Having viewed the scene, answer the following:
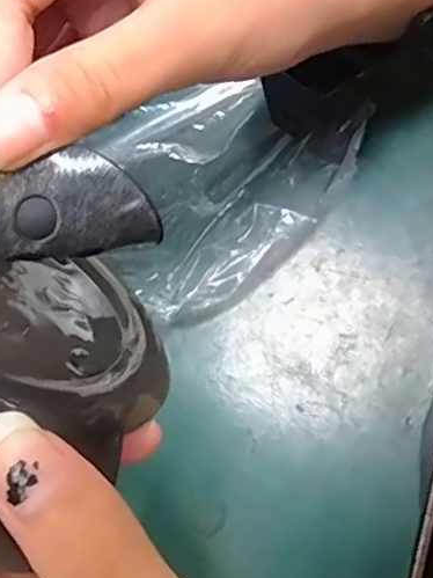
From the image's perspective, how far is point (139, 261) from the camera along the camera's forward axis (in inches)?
10.50

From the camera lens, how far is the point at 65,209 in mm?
147

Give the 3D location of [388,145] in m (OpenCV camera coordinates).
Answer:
(0.074, -0.063, 0.293)

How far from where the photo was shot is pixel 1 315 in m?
0.146

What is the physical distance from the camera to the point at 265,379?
0.272m

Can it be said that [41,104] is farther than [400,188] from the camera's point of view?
No

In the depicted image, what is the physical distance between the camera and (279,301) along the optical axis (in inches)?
10.76

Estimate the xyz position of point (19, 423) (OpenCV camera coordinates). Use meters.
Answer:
(-0.035, 0.024, 0.119)

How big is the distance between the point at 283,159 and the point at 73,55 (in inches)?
6.11

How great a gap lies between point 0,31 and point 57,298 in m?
0.065

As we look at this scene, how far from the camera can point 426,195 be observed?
29.0cm

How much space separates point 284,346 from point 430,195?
0.091 m

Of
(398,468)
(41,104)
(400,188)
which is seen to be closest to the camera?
(41,104)

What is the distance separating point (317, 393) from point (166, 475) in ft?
0.217

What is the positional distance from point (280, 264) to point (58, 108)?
0.154m

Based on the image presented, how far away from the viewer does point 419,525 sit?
0.842ft

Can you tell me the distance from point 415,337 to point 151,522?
123 millimetres

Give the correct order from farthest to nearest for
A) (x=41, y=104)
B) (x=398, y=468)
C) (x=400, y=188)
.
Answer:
(x=400, y=188)
(x=398, y=468)
(x=41, y=104)

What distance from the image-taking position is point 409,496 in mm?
260

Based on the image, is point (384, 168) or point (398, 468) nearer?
point (398, 468)

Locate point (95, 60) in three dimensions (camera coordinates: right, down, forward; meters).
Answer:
(-0.026, -0.049, 0.138)

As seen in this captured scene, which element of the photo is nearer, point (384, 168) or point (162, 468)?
point (162, 468)

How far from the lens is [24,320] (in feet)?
0.487
